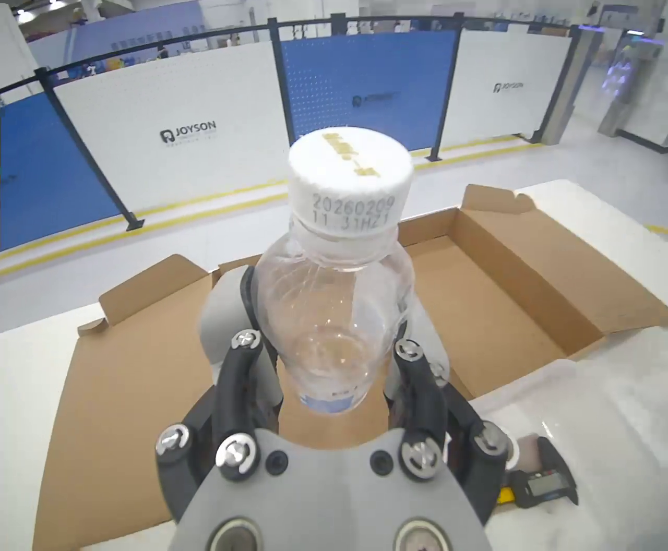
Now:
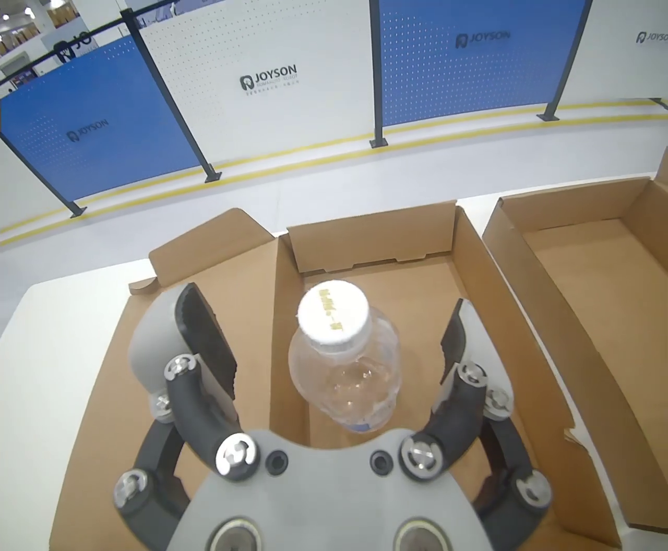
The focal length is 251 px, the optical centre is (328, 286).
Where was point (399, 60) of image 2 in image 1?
[307, 118]
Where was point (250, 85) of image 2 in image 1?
[171, 139]
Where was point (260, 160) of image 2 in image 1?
[186, 206]
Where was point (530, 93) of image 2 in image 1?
[416, 140]
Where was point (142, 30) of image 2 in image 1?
[56, 88]
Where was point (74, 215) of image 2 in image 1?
out of view
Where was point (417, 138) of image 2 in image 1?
hidden
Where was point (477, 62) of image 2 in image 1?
[371, 118]
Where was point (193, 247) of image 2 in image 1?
[139, 288]
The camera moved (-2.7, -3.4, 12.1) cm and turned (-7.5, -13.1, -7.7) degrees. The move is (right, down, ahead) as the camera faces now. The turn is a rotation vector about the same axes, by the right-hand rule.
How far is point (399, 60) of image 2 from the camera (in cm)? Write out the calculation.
Match in image 1: (307, 118)
Lens distortion: too large to triangulate
Depth by eye: about 165.2 cm
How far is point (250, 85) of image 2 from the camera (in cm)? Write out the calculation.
Match in image 1: (171, 139)
Lens distortion: too large to triangulate
Depth by eye: about 171.7 cm
